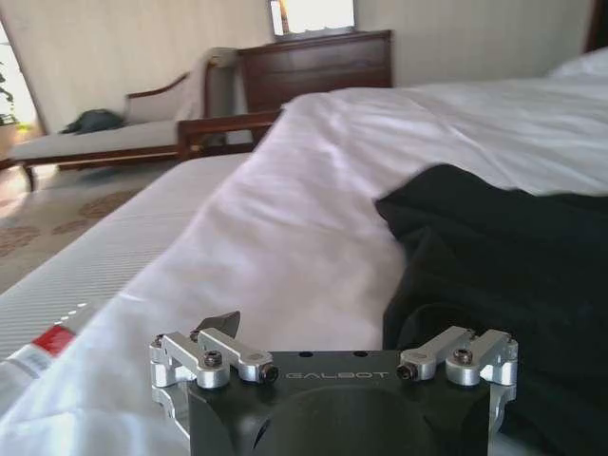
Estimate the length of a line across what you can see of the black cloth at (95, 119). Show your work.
Physical span ≈ 45.7 cm
Endpoints: (68, 124), (120, 116)
Span in the image = √((120 − 68)² + (124 − 116)²) = 53 px
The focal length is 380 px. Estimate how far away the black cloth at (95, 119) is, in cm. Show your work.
Depth = focal length × physical span / span in the image = 380 × 45.7 / 53 = 327.7 cm
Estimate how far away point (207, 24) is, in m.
3.168
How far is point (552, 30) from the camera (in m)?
2.993
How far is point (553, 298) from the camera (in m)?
0.225
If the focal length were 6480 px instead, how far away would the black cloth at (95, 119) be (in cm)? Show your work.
Depth = focal length × physical span / span in the image = 6480 × 45.7 / 53 = 5587.5 cm
